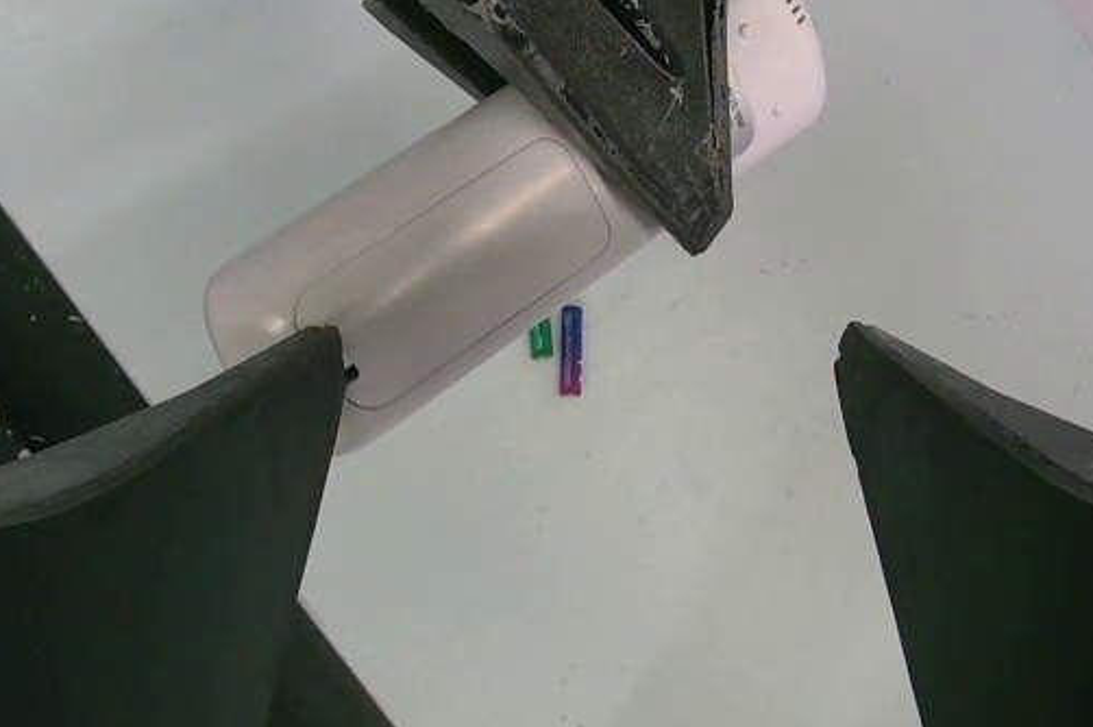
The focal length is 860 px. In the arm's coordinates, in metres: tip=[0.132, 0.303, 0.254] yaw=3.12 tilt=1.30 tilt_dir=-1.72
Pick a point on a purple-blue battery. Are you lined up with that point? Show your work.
Purple-blue battery: pixel (573, 344)
Where the gripper would land if lowered straight down: (369, 488)
Offset right in the picture ≈ 0.088 m
Offset up in the picture ≈ 0.069 m
Picture right, in the arm's axes = (cos(yaw), sin(yaw)) = (cos(3.12), sin(3.12)) = (-1.000, 0.022)
Picture up, in the arm's axes = (-sin(yaw), cos(yaw)) = (-0.022, -1.000)
Move = offset right × picture right + offset up × picture up = 0.088 × (-1.000, 0.022) + 0.069 × (-0.022, -1.000) = (-0.090, -0.067) m
Target = tip + move = (0.132, 0.303) + (-0.090, -0.067) = (0.042, 0.236) m
Distance to move = √((-0.090)² + (-0.067)²) = 0.112 m
Lined up (within 0.02 m)? 0.112 ≥ 0.02, so no
